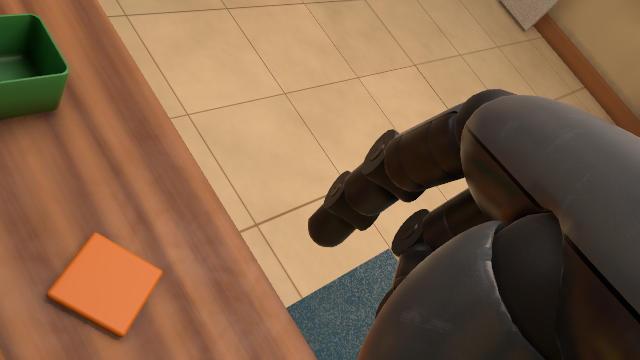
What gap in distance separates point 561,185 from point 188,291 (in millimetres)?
498

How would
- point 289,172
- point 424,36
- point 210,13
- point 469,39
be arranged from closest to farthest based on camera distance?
1. point 289,172
2. point 210,13
3. point 424,36
4. point 469,39

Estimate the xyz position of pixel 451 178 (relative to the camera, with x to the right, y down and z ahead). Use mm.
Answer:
(36, 0, 152)

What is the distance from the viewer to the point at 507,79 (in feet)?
9.945

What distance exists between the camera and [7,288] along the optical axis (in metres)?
0.464

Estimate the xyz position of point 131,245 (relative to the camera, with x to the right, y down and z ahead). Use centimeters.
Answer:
(-18.2, 6.3, 54.0)

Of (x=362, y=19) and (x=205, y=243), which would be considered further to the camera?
(x=362, y=19)

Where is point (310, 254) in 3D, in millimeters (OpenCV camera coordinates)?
(-29, 227, 1706)

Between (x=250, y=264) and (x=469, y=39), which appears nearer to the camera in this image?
(x=250, y=264)

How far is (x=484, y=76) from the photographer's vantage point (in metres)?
2.914

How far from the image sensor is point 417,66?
2627 millimetres

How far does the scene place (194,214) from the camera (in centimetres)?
59.4

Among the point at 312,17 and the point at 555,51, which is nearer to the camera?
the point at 312,17

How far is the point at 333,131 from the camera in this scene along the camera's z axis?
6.790 feet

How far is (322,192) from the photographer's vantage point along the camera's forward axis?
1.872 metres

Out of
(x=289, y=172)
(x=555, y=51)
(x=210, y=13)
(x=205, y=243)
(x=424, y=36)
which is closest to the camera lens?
(x=205, y=243)

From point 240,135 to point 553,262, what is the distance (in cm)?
177.6

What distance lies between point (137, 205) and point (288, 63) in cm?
165.7

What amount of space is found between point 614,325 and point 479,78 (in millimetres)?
2967

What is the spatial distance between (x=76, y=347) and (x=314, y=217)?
0.356 meters

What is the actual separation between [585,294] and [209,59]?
1.967 m

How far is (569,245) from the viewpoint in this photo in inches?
3.03

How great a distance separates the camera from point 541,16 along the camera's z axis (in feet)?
11.170
